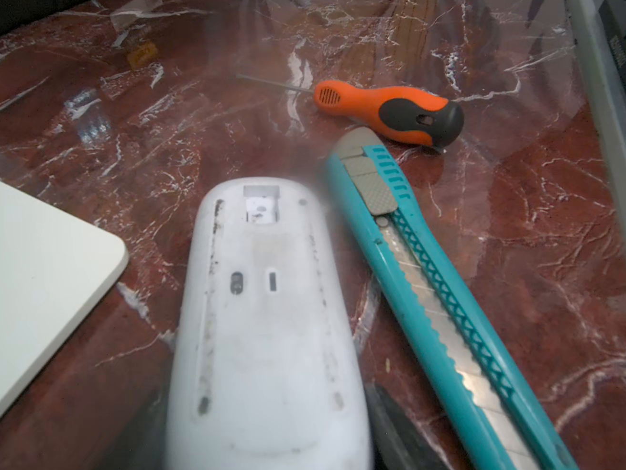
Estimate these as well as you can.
Going straight from point x=323, y=347 to the upside-down white mouse located at x=265, y=329 covers 16 mm.
The image puts the upside-down white mouse located at x=265, y=329 at a depth of 91 mm.
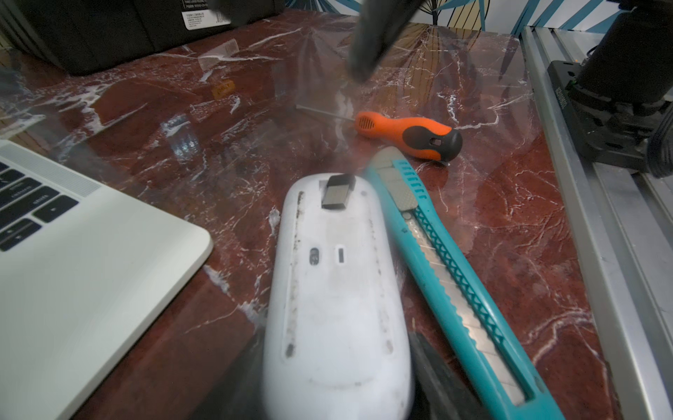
Going straight from the orange screwdriver located at x=408, y=136 to the teal utility knife located at x=455, y=283 covers 105 mm.
The image puts the teal utility knife located at x=455, y=283 at a depth of 114 mm.
